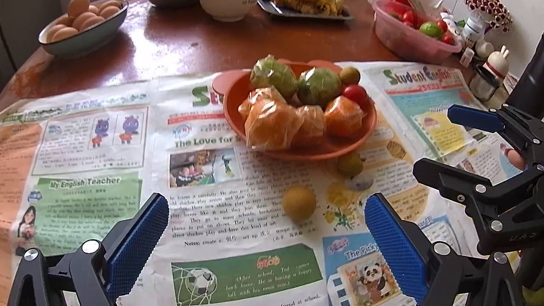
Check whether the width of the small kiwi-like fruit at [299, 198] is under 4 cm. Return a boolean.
true
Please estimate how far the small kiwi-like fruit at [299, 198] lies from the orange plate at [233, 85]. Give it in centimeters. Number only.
13.1
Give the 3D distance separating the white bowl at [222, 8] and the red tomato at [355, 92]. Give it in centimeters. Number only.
27.4
